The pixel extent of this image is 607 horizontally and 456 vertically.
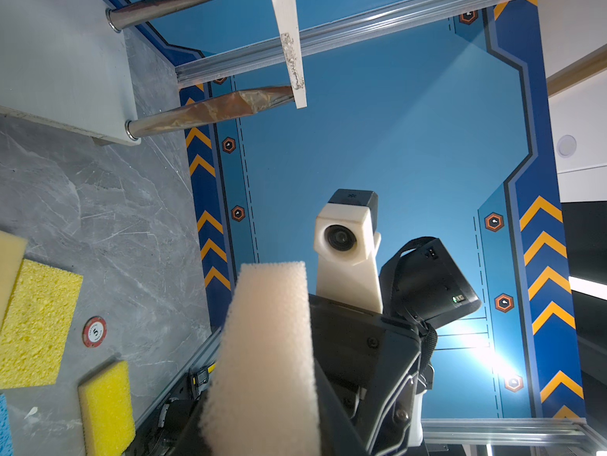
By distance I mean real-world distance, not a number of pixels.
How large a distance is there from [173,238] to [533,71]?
95.6 cm

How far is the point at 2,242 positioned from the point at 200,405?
0.329m

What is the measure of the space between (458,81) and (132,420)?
980 mm

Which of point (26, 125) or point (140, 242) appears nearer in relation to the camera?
point (26, 125)

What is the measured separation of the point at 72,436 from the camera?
1.003ft

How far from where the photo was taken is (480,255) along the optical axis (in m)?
0.750

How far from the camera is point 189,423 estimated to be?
6.3cm

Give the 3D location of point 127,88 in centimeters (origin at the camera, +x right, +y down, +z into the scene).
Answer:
(-28.7, -21.2, 38.5)

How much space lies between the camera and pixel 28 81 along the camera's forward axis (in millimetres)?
233

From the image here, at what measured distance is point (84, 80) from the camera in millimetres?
303

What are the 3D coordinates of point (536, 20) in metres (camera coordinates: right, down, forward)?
(0.561, -0.475, 0.715)

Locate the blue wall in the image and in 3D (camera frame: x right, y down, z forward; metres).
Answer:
(478, 349), at (0.451, 0.298, 0.768)

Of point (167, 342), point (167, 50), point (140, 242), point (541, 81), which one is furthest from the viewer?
point (541, 81)

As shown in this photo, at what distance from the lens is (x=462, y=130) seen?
2.402ft

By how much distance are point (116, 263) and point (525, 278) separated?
0.937 meters

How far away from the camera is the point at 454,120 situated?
0.732 m

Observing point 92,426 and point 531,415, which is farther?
point 531,415

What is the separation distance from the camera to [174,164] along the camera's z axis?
0.625m
